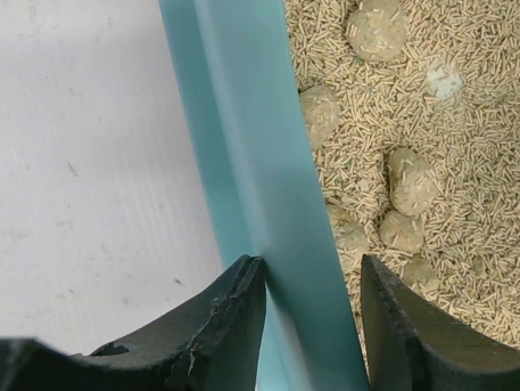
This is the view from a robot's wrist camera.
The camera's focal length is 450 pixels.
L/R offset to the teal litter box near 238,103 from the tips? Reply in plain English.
0.7 inches to the left, roughly.
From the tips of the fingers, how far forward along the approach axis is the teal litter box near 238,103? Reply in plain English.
Approx. 0.4 inches.
